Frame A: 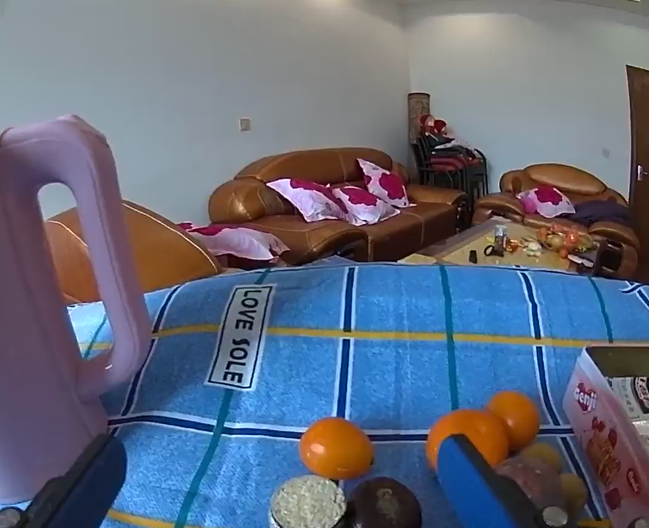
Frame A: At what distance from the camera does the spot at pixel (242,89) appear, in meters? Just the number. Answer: 2.45
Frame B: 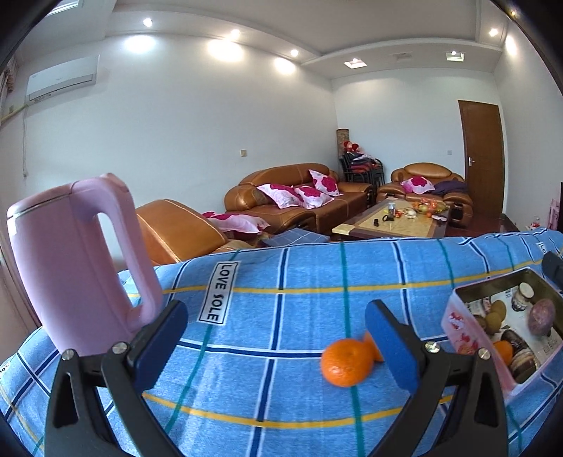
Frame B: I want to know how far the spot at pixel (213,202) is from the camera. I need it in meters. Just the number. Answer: 2.33
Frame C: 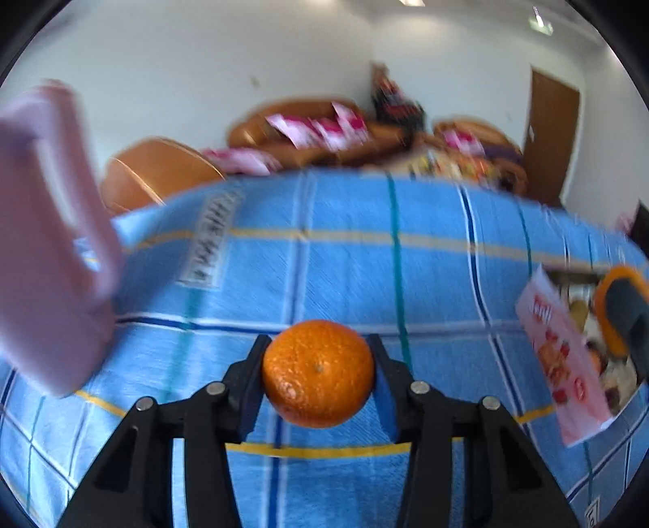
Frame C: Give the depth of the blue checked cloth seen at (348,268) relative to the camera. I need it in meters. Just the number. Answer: 0.19
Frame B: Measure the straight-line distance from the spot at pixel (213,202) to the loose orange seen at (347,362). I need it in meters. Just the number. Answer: 2.37
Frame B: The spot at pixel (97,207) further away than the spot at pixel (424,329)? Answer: No
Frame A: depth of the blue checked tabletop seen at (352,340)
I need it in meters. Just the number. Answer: 0.27
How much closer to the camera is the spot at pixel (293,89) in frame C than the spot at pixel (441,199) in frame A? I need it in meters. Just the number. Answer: 1.01
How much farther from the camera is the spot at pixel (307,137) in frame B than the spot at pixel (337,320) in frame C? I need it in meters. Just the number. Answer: 3.08
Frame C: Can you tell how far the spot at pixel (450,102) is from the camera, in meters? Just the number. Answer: 2.63
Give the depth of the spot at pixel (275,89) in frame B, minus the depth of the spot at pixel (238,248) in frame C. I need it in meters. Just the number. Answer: 2.45
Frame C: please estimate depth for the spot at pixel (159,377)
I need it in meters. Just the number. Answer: 0.14
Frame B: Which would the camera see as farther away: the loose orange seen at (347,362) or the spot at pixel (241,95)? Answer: spot at pixel (241,95)
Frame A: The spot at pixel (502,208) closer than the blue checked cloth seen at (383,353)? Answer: No
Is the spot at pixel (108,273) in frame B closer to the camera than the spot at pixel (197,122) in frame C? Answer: Yes
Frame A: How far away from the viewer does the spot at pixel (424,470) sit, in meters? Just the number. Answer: 0.19
